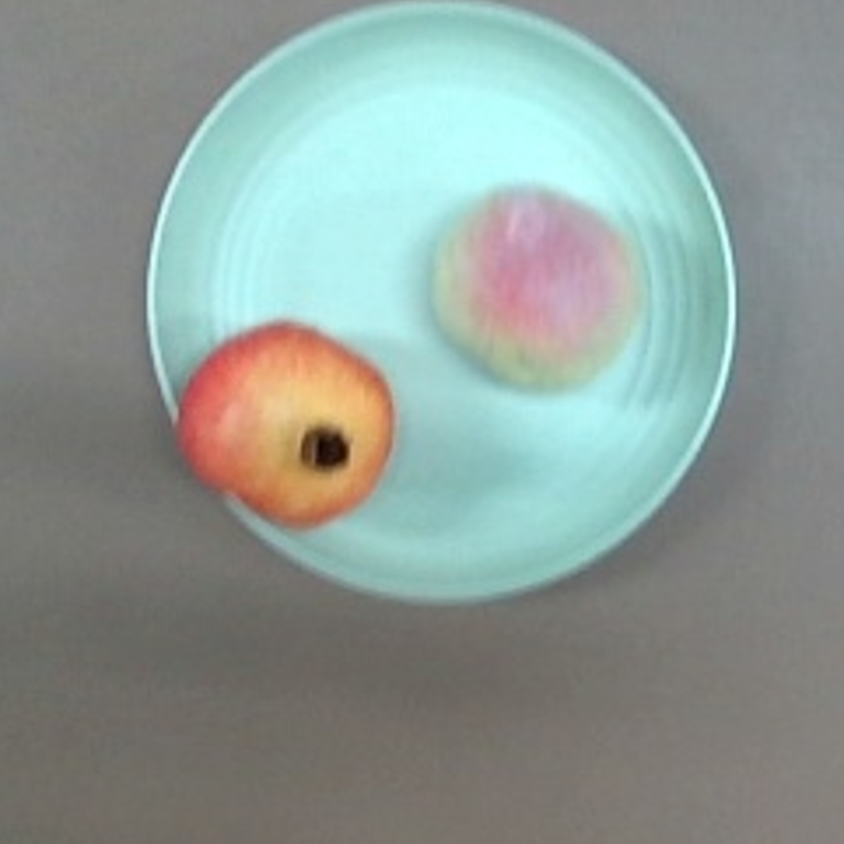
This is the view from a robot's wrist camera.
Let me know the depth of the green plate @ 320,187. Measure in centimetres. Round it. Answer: 53 centimetres
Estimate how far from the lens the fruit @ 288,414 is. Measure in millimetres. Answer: 471 millimetres
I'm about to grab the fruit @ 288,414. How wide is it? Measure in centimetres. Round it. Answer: 7 centimetres
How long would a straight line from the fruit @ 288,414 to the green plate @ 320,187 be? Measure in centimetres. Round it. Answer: 11 centimetres
